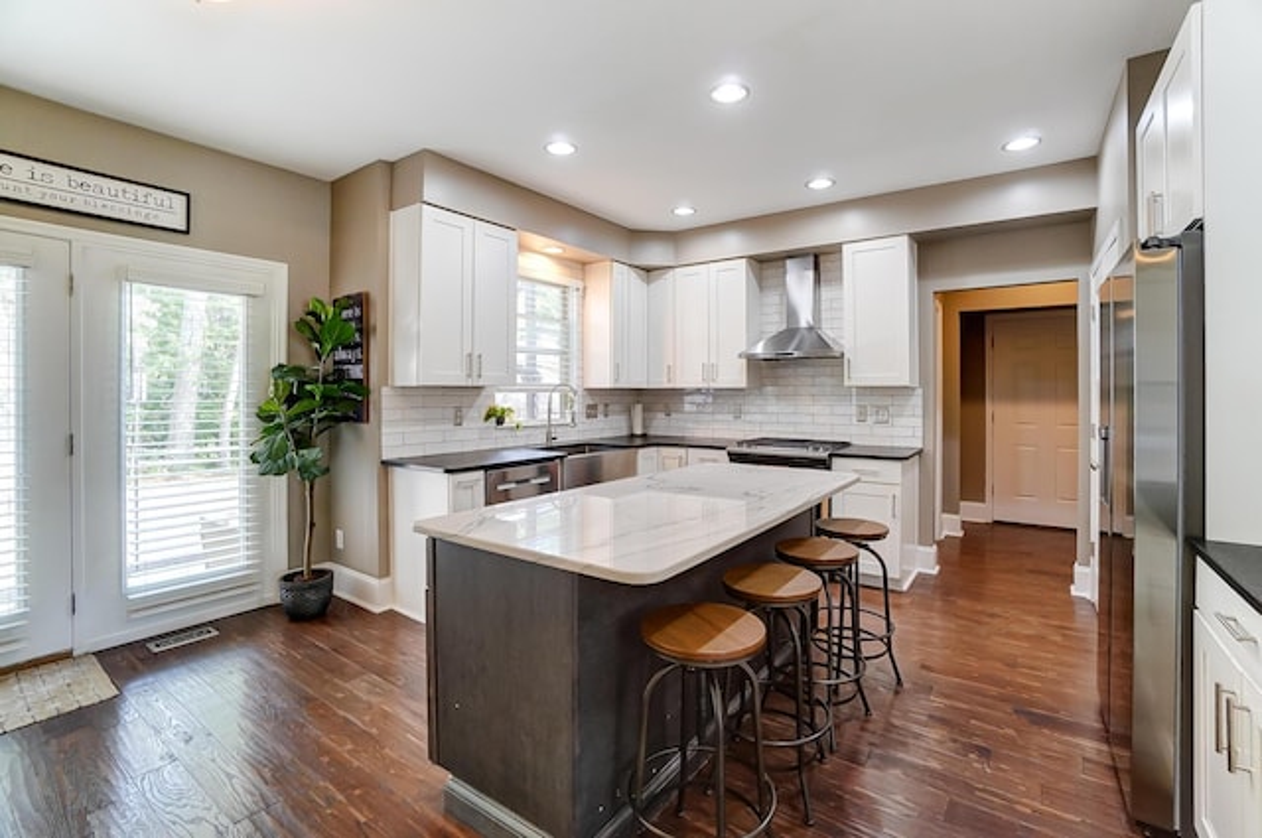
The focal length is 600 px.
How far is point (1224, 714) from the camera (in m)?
1.433
